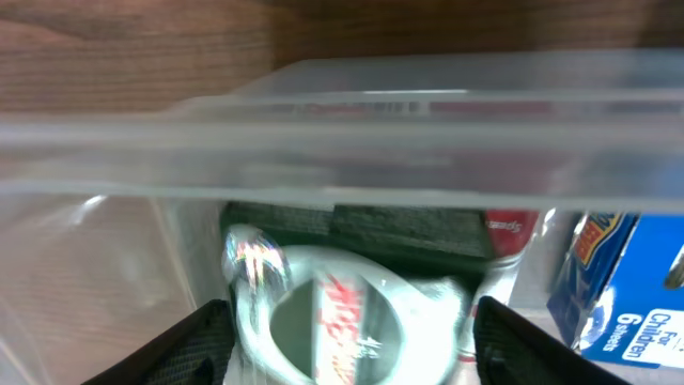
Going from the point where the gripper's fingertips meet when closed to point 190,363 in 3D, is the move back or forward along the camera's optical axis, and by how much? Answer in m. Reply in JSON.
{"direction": "back", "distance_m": 0.020}

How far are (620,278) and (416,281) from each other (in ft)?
0.255

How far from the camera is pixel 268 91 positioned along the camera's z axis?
125 millimetres

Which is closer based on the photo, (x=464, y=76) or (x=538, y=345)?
(x=538, y=345)

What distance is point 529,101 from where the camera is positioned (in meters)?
0.113

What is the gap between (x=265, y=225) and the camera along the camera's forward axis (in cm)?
8.1

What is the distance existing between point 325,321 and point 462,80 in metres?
0.086

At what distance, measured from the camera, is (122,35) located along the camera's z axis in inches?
4.88

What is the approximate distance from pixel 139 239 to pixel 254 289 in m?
0.120

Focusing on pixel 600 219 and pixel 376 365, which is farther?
pixel 600 219

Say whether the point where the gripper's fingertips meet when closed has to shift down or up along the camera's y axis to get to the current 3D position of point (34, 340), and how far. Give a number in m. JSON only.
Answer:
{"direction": "down", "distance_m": 0.067}

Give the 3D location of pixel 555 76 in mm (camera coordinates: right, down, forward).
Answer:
(67, -37, 109)

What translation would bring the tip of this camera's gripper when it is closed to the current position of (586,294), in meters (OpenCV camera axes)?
(0.086, 0.002, 0.025)

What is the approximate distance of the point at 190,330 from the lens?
79 mm

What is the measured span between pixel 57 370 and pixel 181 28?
0.895 feet

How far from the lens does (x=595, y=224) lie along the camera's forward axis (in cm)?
11.6

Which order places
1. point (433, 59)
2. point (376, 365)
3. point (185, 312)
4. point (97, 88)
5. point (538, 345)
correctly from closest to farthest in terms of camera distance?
point (538, 345) → point (376, 365) → point (433, 59) → point (97, 88) → point (185, 312)

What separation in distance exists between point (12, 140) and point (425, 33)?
18.2 centimetres

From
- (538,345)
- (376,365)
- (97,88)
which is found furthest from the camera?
(97,88)

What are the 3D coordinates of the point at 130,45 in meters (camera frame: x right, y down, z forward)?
(-0.078, -0.054, 0.125)

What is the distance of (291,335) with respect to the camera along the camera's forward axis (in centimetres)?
8.8

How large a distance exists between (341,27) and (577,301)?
12.7cm

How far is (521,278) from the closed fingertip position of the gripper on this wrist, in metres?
0.095

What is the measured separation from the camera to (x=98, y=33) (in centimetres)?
12.5

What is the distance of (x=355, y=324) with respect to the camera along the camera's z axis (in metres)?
0.083

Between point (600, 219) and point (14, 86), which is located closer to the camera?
point (600, 219)

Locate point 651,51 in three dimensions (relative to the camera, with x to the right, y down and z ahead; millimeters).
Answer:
(91, -42, 102)
